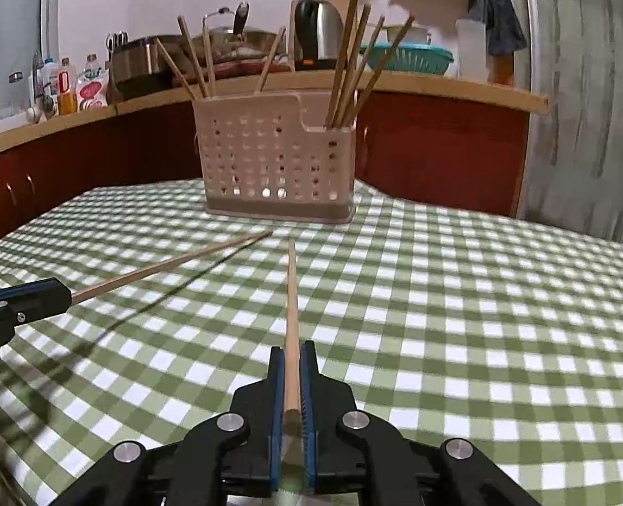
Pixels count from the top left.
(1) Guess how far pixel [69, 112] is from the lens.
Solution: Around 37.6in.
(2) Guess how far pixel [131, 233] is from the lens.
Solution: Around 14.3in.
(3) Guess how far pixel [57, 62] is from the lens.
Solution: Around 38.6in.
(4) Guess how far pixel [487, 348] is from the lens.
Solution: Around 7.4in.
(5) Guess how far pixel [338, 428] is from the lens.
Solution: Around 2.8in.
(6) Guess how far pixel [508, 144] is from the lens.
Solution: Around 22.1in.
